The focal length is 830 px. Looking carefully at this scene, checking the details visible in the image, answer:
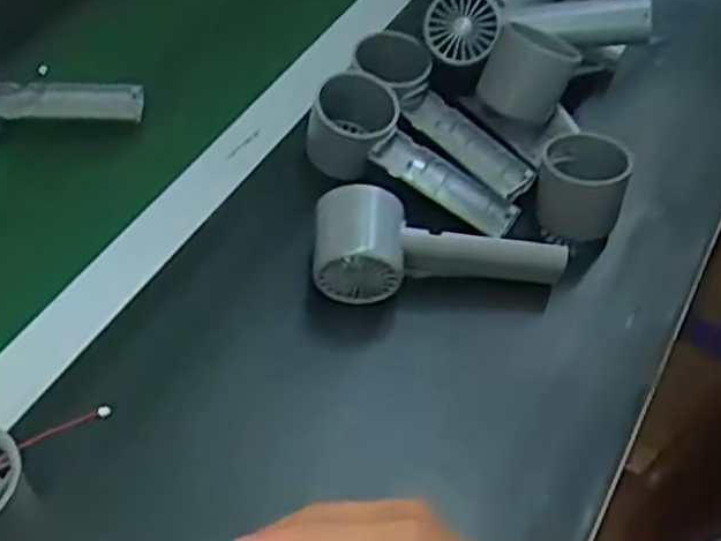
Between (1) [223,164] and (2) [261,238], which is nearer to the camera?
(2) [261,238]

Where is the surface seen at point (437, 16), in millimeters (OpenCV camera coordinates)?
(54, -176, 581)

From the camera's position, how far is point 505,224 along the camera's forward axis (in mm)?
556

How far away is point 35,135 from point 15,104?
3.2 cm

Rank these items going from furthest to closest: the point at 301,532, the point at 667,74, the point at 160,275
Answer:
the point at 667,74
the point at 160,275
the point at 301,532

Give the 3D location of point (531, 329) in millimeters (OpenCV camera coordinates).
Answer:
(106, 37, 520)

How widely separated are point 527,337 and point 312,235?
0.150 metres

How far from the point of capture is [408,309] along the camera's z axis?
1.691 feet

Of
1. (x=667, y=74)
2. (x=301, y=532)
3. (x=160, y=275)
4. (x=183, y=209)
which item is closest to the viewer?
(x=301, y=532)

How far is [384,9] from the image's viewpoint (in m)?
0.747

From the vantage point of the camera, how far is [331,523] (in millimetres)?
366

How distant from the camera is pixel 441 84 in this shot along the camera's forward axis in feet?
1.940

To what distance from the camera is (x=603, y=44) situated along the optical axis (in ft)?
1.924

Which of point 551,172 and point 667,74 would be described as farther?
point 667,74

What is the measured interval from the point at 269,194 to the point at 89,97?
0.533ft

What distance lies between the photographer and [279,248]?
1.735 ft

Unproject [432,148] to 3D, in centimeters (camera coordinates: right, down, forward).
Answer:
(4.9, -8.4, 57.6)

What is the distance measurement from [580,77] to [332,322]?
10.70 inches

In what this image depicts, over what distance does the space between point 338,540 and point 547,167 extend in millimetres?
295

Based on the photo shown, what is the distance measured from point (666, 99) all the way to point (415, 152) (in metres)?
0.231

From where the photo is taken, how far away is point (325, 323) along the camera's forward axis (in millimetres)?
506

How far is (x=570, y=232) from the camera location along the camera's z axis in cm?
54.4

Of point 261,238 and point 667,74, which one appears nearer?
point 261,238
